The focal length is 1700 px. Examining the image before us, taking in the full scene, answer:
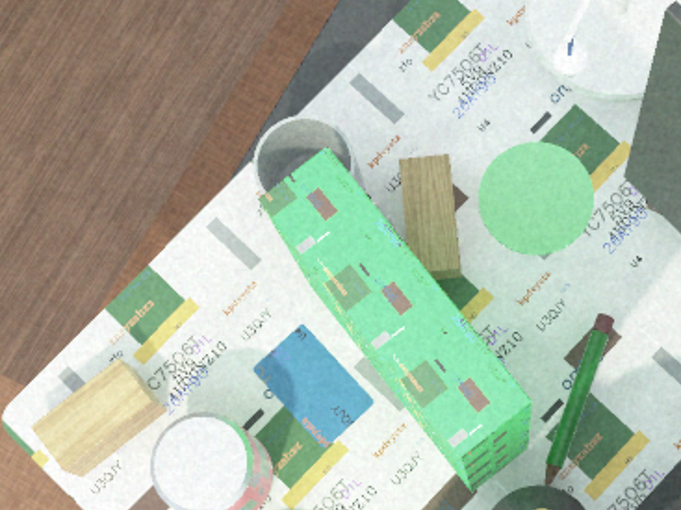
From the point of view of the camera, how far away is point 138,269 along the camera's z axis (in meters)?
2.174

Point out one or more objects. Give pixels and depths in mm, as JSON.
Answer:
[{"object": "block", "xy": [431, 214], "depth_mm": 1318}, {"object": "marker", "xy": [578, 395], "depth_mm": 1297}, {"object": "box", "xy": [401, 319], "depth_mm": 1044}]

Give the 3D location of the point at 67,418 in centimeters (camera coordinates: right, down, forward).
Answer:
(-20.3, 12.2, 128.7)

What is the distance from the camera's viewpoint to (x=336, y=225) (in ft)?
3.479

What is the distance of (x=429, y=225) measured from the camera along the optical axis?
131.6cm

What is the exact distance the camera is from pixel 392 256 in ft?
3.453

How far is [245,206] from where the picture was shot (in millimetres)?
1369

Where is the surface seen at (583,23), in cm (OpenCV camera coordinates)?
(19.6, -18.7, 136.0)

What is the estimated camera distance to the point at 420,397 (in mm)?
1032

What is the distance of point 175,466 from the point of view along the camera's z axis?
1.220 m

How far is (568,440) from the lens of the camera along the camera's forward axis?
4.240ft
